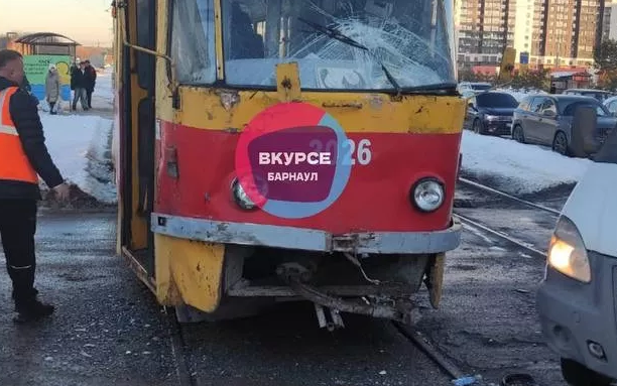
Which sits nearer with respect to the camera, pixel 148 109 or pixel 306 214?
pixel 306 214

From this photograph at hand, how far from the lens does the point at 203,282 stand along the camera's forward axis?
16.6 ft

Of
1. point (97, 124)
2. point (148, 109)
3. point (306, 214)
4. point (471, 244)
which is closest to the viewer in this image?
point (306, 214)

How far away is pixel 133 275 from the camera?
7.53 meters

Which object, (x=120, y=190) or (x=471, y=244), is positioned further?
(x=471, y=244)

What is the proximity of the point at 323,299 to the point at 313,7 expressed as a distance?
1.78 m

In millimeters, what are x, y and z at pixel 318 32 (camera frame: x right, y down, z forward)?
(58, -979, 5128)

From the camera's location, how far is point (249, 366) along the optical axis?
5.27m

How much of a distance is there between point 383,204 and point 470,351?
1304mm

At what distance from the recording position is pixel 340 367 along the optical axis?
532 centimetres

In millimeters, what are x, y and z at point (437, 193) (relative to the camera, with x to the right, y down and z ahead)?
(779, -1, 5140)

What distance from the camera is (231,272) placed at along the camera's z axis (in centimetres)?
515

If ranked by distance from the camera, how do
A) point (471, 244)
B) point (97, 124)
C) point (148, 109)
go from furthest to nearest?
point (97, 124)
point (471, 244)
point (148, 109)

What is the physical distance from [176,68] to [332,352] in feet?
6.89

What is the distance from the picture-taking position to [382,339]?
5.87 m

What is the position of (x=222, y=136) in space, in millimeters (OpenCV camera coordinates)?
(-491, -322, 4792)

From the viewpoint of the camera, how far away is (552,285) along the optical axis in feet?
14.6

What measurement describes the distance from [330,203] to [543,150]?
1572cm

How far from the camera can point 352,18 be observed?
5.22 m

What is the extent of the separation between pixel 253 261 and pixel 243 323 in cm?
68

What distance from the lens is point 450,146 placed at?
520 centimetres

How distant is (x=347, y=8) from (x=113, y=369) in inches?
104

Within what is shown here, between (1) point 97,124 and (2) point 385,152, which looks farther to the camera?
(1) point 97,124
